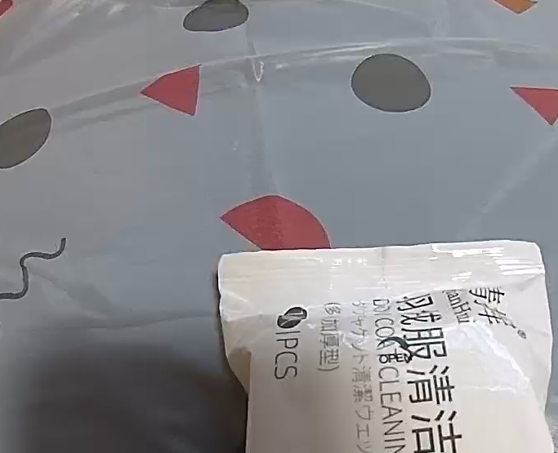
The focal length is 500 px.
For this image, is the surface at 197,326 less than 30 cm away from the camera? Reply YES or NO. YES
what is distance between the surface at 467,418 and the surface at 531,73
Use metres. The distance of the surface at 467,418 from the surface at 531,73 is about 0.175 m.
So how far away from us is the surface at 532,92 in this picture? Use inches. The depth of the surface at 532,92 is 7.4 in.
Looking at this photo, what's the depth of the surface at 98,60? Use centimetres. From the viewpoint of this photo, the surface at 98,60 is 21.1 cm away.
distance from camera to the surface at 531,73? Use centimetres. In camera coordinates, the surface at 531,73 has a depth of 19.7 cm.
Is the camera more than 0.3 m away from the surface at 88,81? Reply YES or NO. NO
